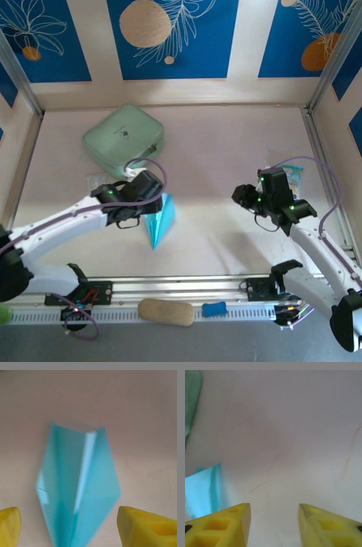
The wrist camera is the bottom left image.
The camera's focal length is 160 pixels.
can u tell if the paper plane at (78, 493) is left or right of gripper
Going by the photo, right.
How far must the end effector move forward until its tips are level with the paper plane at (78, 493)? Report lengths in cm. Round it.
The paper plane at (78, 493) is 8 centimetres ahead.
